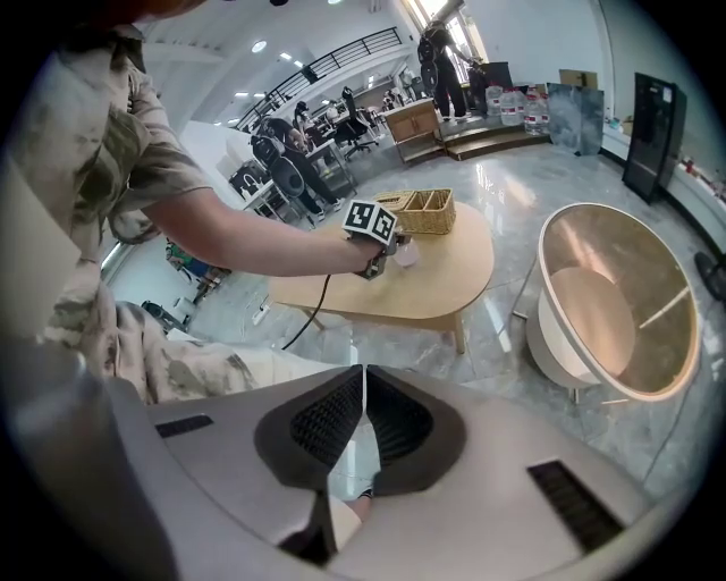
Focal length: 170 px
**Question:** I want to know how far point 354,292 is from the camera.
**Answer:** Approximately 0.59 m.

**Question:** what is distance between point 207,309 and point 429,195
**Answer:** Best guess: 4.94 m.

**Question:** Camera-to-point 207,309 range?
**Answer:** Around 3.25 m.

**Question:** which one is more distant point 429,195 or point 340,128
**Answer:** It's point 340,128.

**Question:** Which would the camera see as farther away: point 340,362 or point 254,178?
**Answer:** Point 254,178, I'd say.

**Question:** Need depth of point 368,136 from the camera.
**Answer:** Close to 2.81 m.

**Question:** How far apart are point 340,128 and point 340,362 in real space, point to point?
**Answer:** They're about 3.53 m apart.

